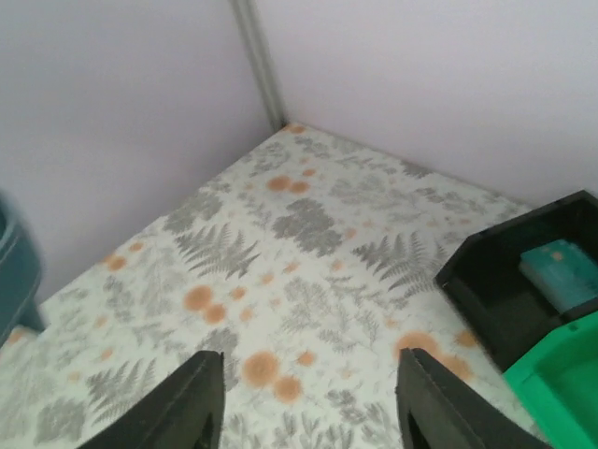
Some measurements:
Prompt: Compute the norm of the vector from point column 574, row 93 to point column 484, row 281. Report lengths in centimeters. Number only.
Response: 21.7

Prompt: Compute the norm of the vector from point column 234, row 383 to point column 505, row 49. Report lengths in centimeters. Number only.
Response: 46.9

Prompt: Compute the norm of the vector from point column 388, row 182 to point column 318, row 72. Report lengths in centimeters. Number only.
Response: 22.3

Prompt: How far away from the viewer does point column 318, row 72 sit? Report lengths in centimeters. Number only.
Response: 67.0

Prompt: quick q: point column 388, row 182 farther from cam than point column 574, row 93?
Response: Yes

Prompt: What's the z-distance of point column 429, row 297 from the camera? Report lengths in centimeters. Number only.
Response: 46.2

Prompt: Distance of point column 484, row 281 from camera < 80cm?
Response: Yes

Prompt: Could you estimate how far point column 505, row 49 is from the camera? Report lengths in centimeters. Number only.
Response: 42.3

